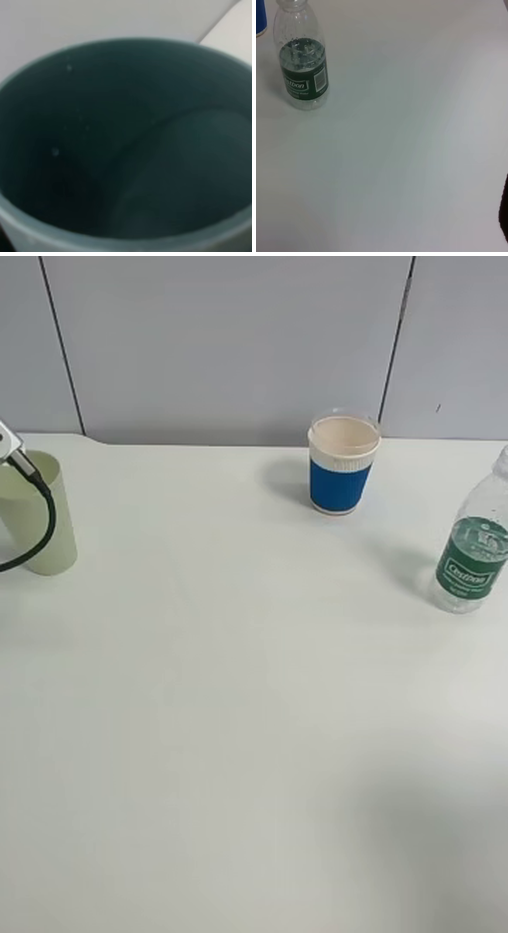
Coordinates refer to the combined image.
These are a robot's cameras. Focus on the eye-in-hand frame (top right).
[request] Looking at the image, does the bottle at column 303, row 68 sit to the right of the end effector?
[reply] nope
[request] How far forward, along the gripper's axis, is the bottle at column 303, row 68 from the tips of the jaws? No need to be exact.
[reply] About 0.28 meters along the axis.
